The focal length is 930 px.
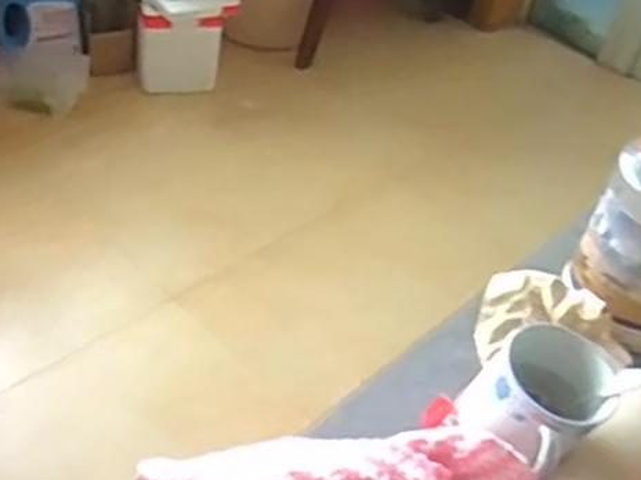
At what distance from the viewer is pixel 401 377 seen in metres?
0.73

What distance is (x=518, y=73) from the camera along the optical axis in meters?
2.26

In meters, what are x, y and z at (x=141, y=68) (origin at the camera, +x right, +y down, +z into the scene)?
(-0.369, -0.354, 1.906)

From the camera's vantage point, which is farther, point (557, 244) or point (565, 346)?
point (557, 244)

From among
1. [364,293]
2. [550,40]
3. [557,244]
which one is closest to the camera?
[557,244]

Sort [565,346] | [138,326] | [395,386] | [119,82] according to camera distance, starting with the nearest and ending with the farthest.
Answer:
[565,346] → [395,386] → [138,326] → [119,82]

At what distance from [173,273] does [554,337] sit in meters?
1.05

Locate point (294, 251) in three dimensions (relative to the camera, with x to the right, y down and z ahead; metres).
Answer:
(-0.048, 0.022, 1.724)

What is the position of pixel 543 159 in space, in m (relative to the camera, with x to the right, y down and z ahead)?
(0.458, -0.167, 2.007)

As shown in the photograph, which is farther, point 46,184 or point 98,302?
point 46,184

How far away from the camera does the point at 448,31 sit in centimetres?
239.8

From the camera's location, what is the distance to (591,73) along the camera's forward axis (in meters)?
2.25

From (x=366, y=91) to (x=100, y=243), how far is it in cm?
77.6

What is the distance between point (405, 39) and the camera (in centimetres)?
234.6

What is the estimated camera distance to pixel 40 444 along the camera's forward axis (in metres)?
1.26

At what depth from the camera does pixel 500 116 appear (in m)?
2.13

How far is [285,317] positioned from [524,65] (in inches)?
40.89

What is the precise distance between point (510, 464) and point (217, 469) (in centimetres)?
18.9

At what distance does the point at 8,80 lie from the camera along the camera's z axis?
181.5 cm

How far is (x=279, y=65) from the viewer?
2.12 meters

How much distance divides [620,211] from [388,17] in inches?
68.98

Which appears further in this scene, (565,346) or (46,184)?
(46,184)

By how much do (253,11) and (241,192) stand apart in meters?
0.45
